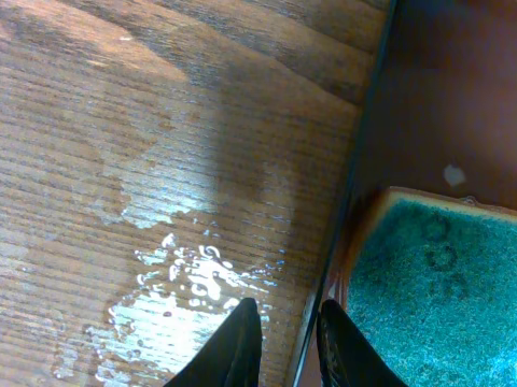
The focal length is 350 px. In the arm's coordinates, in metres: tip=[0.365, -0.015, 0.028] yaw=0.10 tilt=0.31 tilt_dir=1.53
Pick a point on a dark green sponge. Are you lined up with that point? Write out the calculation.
Dark green sponge: at (464, 278)
Going straight down, the gripper lands at: (282, 266)
Offset right in the image: about 0.051 m
Offset up in the image: about 0.009 m, after correcting for the viewing angle (in raw pixels, the point is below the landing spot)
Image right, in the arm's axes = (cos(yaw), sin(yaw)) = (cos(0.10), sin(0.10)) = (0.995, 0.100)
Image up, in the arm's axes = (-sin(yaw), cos(yaw)) = (-0.100, 0.995)
Move = offset right * image right + offset up * image up = 0.051 * (0.995, 0.100) + 0.009 * (-0.100, 0.995) = (0.050, 0.014) m
Goal = tip + move = (0.365, -0.015) + (0.050, 0.014) = (0.415, -0.001) m
Distance to move = sqrt(0.050^2 + 0.014^2) = 0.052 m
Lined up (within 0.02 m)? 0.052 >= 0.02, so no
